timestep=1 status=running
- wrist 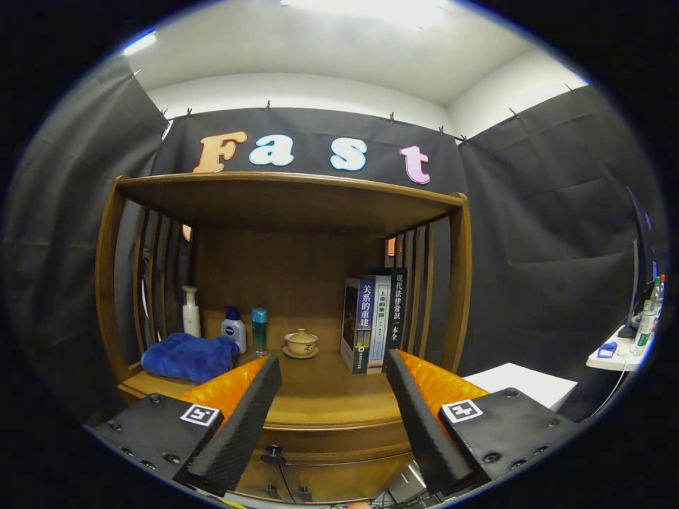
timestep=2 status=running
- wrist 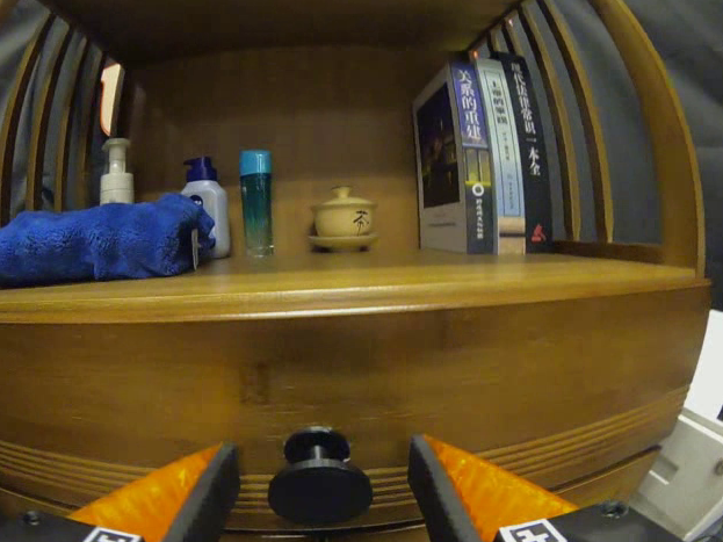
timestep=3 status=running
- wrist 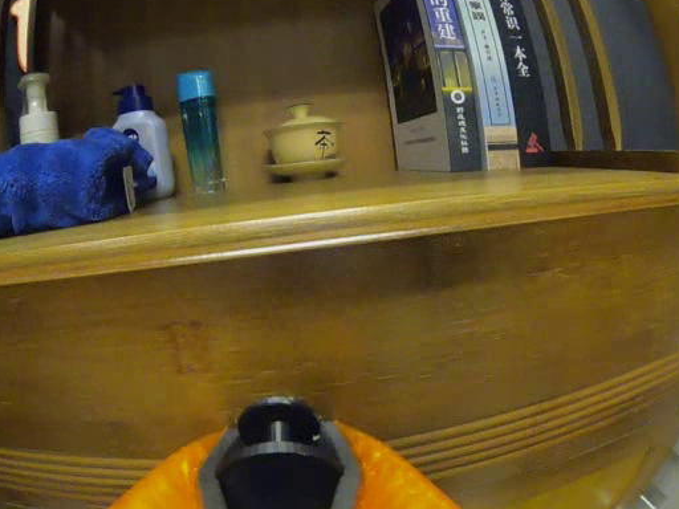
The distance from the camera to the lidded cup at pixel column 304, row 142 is 41.6 centimetres.
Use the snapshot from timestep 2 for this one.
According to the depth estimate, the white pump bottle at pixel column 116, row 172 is 39.7 centimetres from the camera.
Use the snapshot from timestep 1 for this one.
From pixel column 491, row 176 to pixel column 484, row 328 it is 102.0 centimetres.
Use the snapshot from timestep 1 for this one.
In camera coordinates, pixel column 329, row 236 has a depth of 64.0 centimetres.
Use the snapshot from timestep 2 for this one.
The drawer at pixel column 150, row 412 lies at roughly 14.7 centimetres from the camera.
